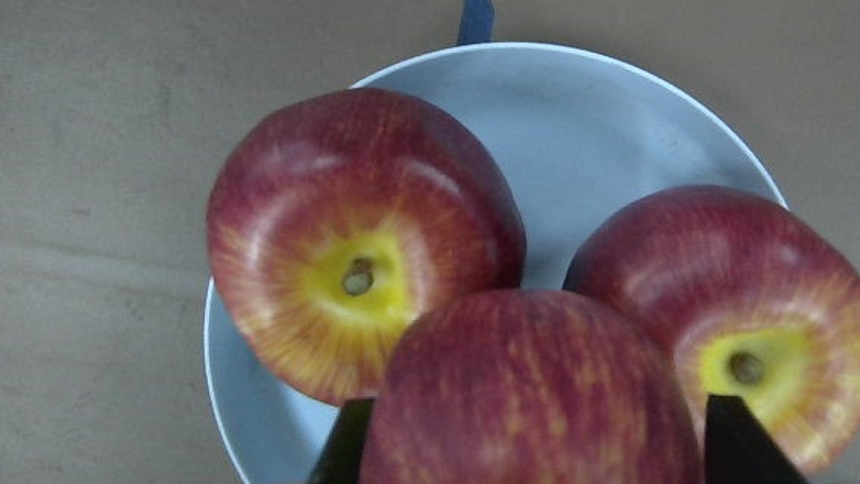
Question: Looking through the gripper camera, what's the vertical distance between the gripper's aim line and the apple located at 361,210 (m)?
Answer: up: 0.05m

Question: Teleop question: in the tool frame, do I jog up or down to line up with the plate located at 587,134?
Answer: up

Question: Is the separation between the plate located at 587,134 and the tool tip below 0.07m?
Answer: no

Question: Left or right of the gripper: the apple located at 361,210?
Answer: left

